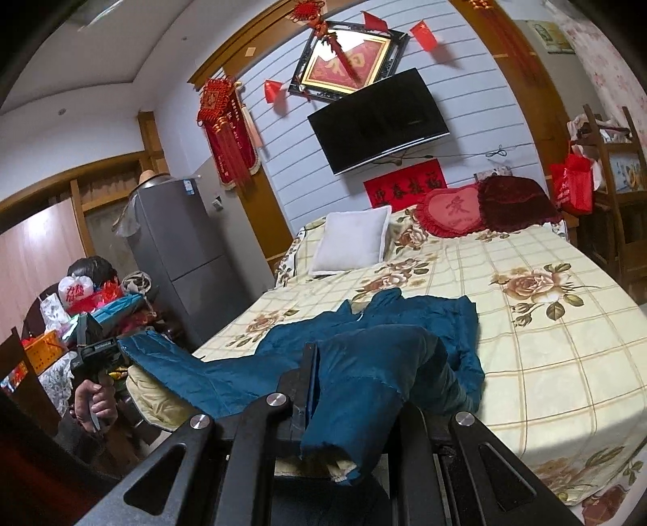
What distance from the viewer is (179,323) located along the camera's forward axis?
5.107 ft

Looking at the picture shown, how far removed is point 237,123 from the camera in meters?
1.57

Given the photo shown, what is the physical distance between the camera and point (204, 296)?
1.64 meters

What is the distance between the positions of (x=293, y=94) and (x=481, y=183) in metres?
1.35

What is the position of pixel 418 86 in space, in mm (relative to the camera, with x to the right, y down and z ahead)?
(498, -1066, 947)

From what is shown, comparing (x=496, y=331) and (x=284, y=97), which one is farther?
(x=284, y=97)

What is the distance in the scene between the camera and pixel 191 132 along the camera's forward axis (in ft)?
6.11

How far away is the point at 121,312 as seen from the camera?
109.7 cm

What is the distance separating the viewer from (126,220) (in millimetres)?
1401

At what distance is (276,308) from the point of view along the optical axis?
109.6 centimetres

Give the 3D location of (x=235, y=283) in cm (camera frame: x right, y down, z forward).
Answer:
(-73.2, -2.4, 193.1)

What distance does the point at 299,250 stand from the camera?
60.63 inches

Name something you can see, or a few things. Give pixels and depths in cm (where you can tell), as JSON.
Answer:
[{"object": "grey fridge", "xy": [178, 247], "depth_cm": 150.7}, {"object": "bed", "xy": [546, 331]}, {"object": "jacket", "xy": [436, 319]}]

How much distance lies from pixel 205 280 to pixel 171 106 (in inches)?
84.24

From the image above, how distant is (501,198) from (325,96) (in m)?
1.24

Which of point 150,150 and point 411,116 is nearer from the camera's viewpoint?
point 411,116

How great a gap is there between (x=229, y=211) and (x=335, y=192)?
1.03 metres

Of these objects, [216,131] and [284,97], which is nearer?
[284,97]
